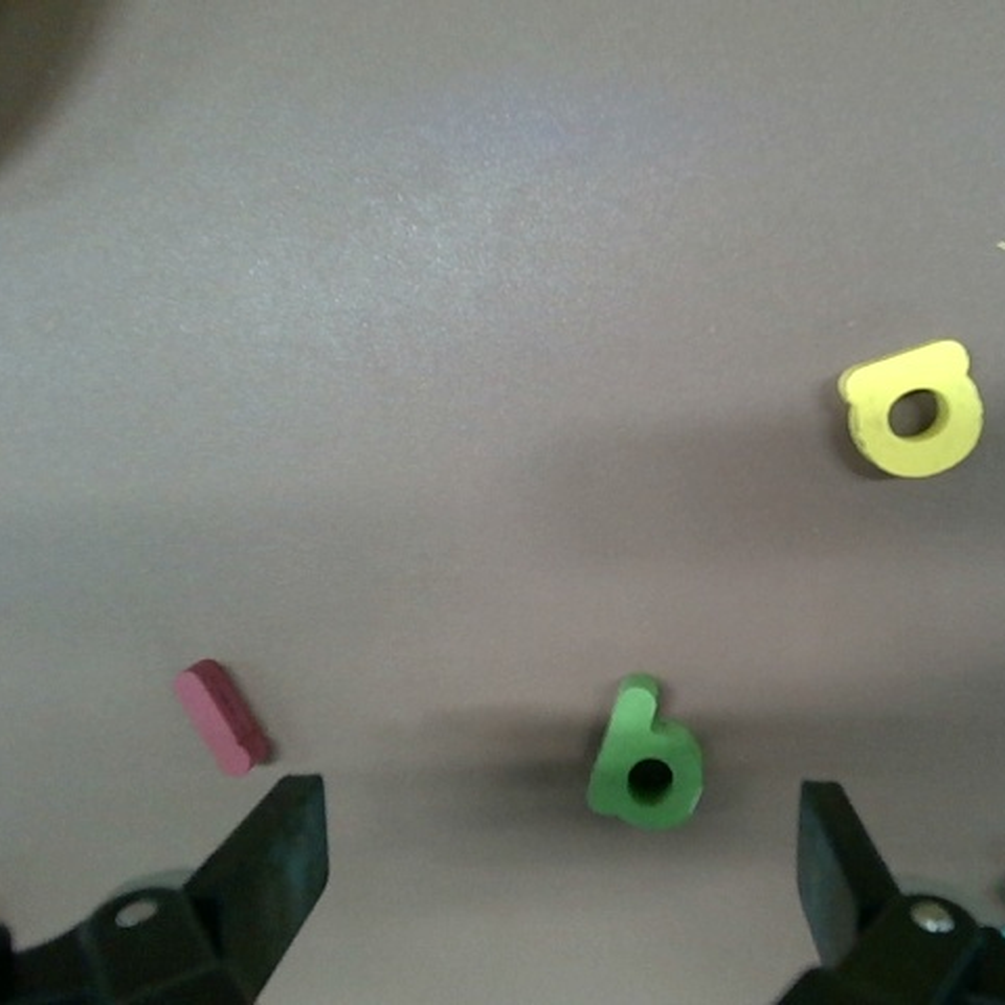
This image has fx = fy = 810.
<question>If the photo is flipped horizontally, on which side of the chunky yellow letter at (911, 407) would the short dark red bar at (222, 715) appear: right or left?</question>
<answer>right</answer>
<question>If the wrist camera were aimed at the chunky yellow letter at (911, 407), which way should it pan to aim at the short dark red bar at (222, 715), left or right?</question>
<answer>left</answer>
